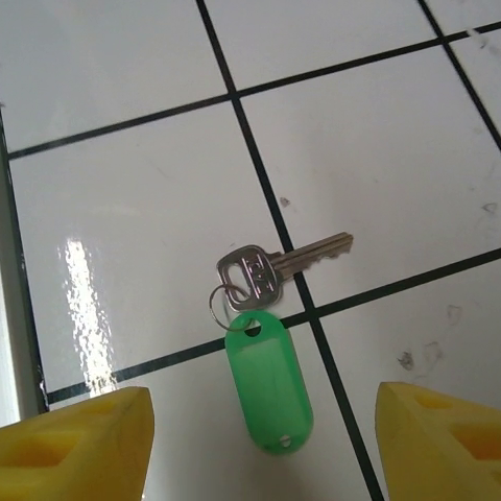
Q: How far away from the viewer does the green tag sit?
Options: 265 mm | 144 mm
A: 144 mm
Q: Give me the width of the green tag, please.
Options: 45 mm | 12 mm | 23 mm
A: 23 mm
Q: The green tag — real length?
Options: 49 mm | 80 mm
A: 49 mm
